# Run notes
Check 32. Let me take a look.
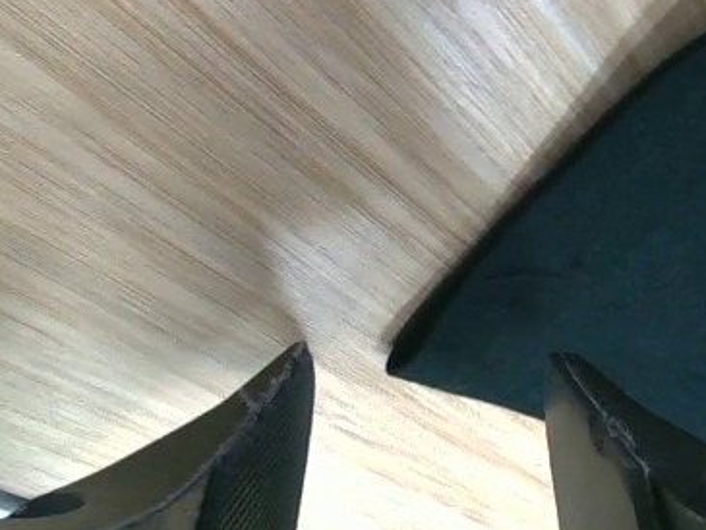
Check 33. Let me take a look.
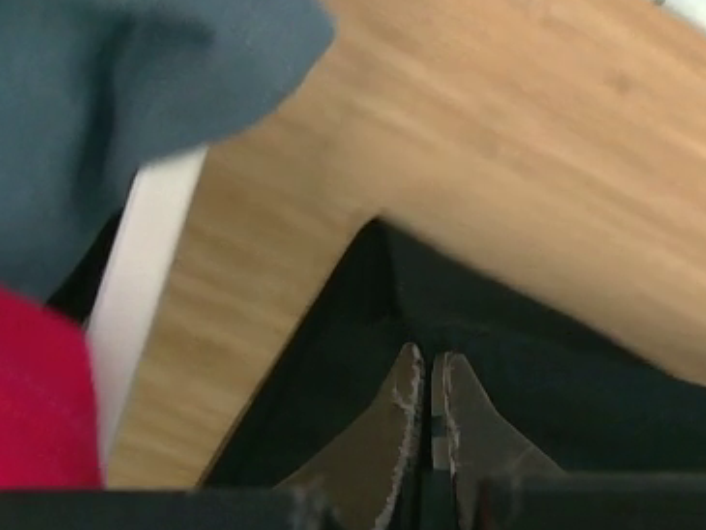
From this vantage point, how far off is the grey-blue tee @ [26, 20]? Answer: Approximately 5.0 in.
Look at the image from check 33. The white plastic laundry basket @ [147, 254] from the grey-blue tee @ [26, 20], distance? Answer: Approximately 1.6 in.
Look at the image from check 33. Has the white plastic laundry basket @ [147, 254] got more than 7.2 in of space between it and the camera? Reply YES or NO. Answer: NO.
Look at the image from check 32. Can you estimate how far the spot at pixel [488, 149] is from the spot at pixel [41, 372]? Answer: Approximately 3.6 in.
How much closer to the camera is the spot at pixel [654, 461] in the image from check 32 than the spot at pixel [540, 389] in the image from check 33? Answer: 5.6 in.
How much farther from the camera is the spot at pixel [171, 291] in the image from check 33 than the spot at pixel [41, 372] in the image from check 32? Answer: 2.9 in.
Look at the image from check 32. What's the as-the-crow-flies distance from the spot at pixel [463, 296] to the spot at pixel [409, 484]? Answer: Approximately 2.3 in.
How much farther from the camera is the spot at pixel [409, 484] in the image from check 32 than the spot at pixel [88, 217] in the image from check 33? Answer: 2.0 in.
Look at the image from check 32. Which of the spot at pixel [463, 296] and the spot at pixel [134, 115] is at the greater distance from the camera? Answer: The spot at pixel [463, 296].
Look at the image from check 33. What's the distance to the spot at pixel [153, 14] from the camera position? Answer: Approximately 5.2 in.
